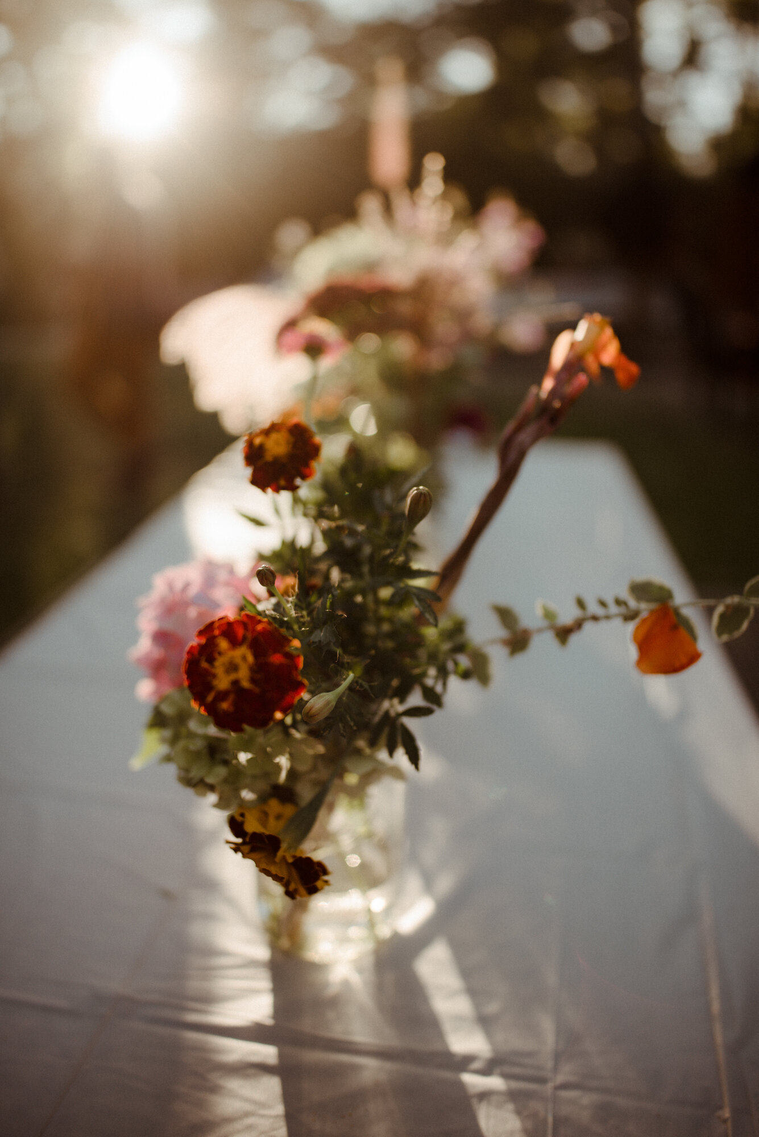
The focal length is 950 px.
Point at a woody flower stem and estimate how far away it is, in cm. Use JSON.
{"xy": [519, 443], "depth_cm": 44.2}
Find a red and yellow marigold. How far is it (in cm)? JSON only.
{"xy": [243, 672], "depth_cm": 35.8}
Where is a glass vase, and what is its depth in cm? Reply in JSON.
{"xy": [351, 879], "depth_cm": 51.8}
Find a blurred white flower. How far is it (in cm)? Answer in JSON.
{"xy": [236, 353], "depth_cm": 72.0}
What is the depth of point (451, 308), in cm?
81.9
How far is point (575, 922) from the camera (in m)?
0.532
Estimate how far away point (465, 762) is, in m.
0.666
